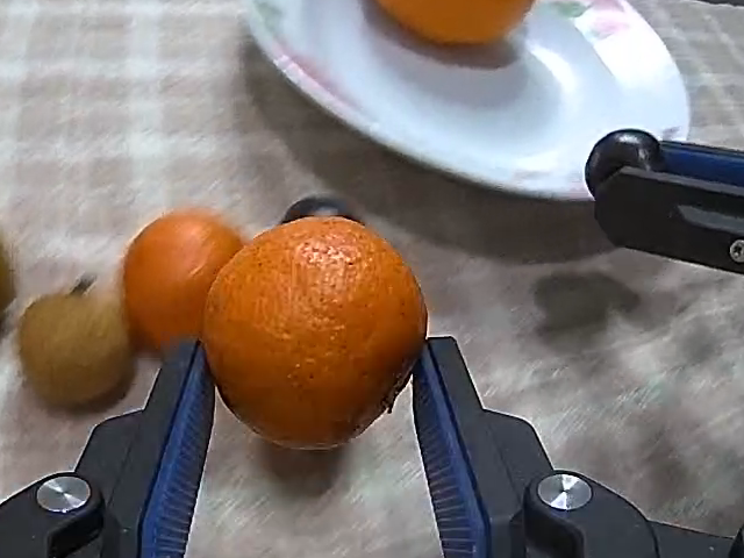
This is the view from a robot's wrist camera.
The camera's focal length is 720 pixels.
**Question:** If someone denied that the brown fruit @ <76, 350> is nearer the camera than the mandarin @ <317, 321>, would they be wrong or right?
**Answer:** right

**Question:** Suppose a person claims the brown fruit @ <76, 350> is closer to the lens than the mandarin @ <317, 321>. Is that person right or wrong?
**Answer:** wrong

**Question:** When shrinking the frame from the right edge only, which survives the crop longest, the brown fruit @ <76, 350> or the mandarin @ <317, 321>?
**Answer:** the brown fruit

**Question:** Looking through the back of a transparency of this image, is the mandarin @ <317, 321> on the right or left of the brown fruit @ <76, 350>?
**Answer:** left

**Question:** Does the left side of the frame lie nearer to the plate @ <515, 135> than the right side does?
**Answer:** no

